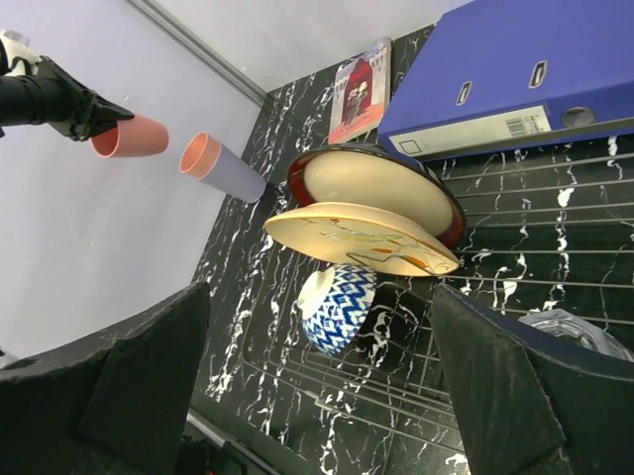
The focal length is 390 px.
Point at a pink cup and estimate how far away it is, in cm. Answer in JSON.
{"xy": [140, 136], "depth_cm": 61.8}
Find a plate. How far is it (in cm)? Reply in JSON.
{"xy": [386, 241], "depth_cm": 41.8}
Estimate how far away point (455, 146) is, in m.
0.479
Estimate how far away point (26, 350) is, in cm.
68.8
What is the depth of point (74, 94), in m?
0.508
